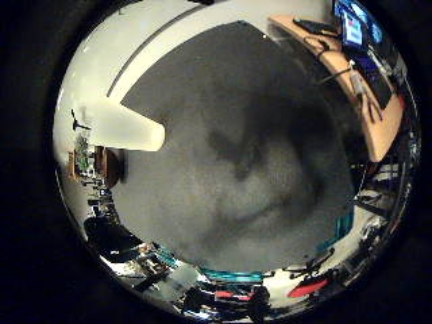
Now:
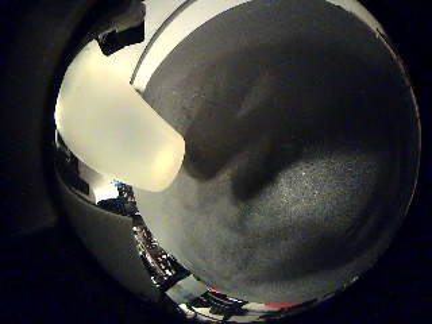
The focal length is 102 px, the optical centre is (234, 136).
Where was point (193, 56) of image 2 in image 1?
[146, 98]
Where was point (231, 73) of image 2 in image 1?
[161, 110]
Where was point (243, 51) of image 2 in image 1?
[165, 98]
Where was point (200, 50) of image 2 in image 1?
[149, 94]
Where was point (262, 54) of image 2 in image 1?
[171, 99]
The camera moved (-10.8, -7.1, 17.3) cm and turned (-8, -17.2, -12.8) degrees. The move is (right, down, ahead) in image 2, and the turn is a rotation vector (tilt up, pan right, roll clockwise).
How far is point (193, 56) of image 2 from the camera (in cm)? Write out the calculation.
Match in image 1: (146, 98)
Lens distortion: too large to triangulate
Depth: about 20.1 cm
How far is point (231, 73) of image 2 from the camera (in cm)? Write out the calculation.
Match in image 1: (161, 110)
Lens distortion: too large to triangulate
Depth: about 12.6 cm
